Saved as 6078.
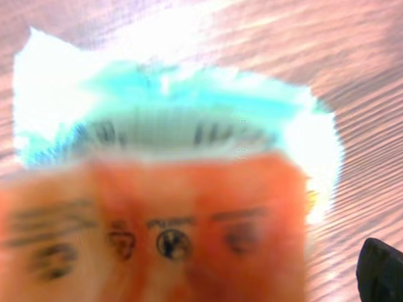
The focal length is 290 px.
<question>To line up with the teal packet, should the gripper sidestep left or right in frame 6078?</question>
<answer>left</answer>
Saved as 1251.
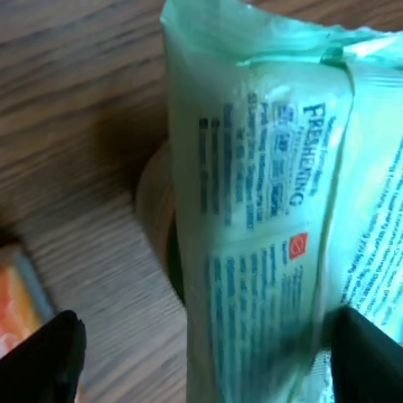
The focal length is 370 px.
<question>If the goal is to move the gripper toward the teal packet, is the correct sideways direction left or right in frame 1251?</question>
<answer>right</answer>
